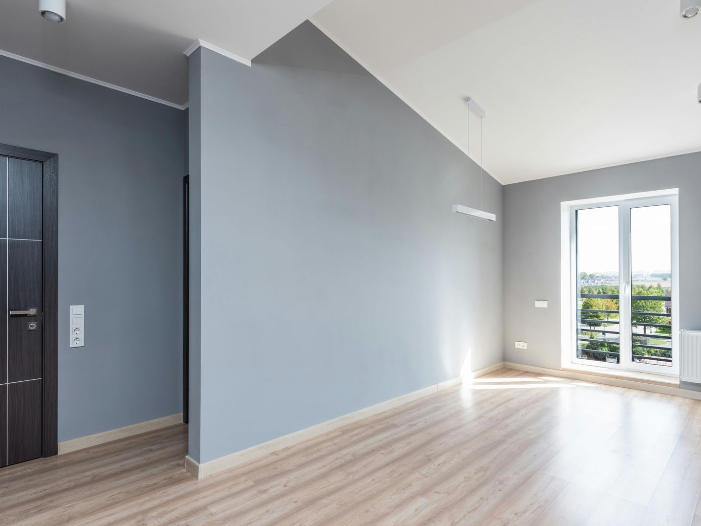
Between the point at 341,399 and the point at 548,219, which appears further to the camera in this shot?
the point at 548,219

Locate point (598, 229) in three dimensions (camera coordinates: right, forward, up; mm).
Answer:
(3515, 5670, 466)

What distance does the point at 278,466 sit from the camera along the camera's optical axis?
3083mm

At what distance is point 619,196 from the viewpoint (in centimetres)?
530

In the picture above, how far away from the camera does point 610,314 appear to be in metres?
5.52

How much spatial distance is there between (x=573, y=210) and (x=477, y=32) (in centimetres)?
349

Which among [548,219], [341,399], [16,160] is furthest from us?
[548,219]

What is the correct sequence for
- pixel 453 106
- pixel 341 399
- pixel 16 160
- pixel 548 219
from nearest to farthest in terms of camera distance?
1. pixel 16 160
2. pixel 341 399
3. pixel 453 106
4. pixel 548 219

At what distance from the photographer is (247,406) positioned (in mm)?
3176

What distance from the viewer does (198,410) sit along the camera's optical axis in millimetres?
2936

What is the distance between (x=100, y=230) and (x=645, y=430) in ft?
16.6

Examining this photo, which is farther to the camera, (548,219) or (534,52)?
(548,219)

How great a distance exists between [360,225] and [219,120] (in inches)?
63.0

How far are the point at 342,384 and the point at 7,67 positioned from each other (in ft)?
11.6

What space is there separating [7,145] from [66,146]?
35cm

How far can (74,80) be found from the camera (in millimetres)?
3487

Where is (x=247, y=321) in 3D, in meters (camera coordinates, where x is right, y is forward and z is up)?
(-0.76, 3.20, -0.45)

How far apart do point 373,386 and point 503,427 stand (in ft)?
4.30

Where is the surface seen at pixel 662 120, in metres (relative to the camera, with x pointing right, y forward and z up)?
(3.24, 4.15, 1.47)

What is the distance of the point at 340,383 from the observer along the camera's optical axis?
389 centimetres

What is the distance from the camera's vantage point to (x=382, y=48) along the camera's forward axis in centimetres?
395

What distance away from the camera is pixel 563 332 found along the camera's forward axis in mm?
5775
